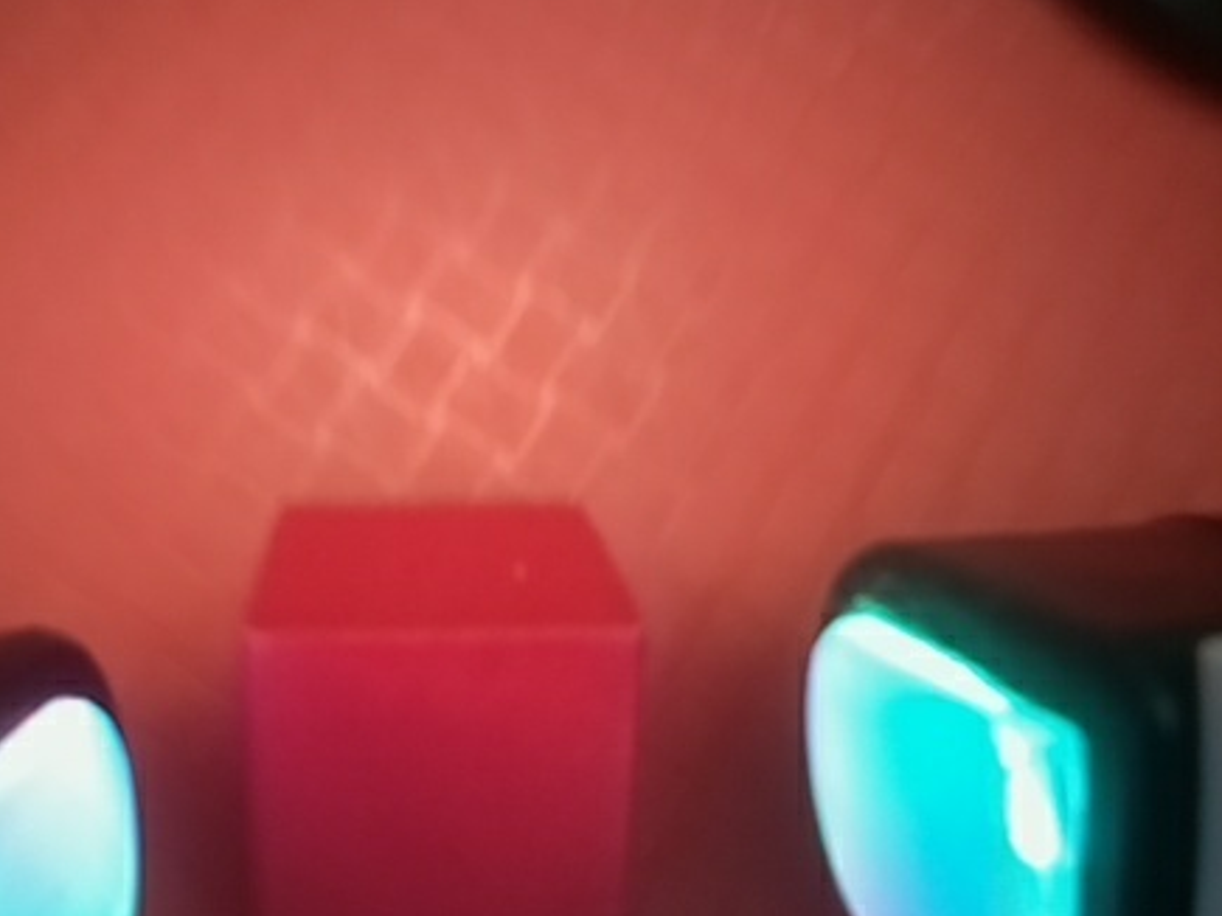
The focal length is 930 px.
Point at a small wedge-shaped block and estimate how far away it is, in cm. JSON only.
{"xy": [442, 754], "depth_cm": 6.6}
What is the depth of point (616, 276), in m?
0.10
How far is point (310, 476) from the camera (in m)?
0.09
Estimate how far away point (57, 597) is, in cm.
9.0
